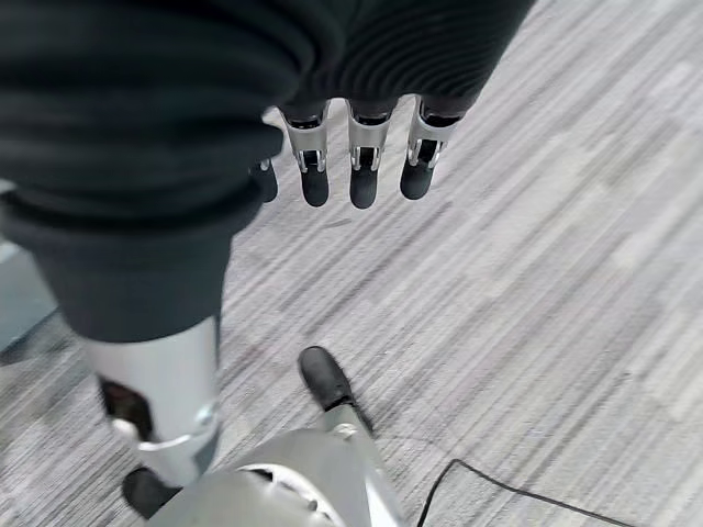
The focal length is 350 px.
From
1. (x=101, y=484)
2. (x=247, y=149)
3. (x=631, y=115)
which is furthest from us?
(x=631, y=115)

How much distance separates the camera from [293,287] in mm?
618

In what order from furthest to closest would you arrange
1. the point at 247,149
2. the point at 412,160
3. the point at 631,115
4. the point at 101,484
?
the point at 631,115
the point at 101,484
the point at 412,160
the point at 247,149

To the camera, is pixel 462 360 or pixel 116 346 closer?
pixel 116 346

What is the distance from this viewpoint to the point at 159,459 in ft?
0.26

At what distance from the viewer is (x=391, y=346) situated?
0.60 meters

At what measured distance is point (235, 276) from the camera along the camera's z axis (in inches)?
24.58

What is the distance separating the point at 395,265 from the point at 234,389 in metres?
0.35

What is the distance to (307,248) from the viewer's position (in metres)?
0.63

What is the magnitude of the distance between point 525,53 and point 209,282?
898mm

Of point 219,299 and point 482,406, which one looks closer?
point 219,299

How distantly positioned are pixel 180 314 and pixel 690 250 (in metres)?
0.88

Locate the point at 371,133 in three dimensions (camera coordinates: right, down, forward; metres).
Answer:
(0.016, -0.062, 0.149)

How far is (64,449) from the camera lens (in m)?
0.57

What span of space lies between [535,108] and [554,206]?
0.680ft

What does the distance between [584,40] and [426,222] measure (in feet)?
1.74

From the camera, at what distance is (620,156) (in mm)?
661

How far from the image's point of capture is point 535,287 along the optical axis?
61.8cm

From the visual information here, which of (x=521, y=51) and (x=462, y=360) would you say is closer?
(x=462, y=360)

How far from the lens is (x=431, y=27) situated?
0.221ft

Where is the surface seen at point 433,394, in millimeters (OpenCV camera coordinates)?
(168, 195, 585)

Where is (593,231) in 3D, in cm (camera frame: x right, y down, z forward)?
(47.5, -8.7, 63.5)

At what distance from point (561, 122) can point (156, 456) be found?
33.25 inches
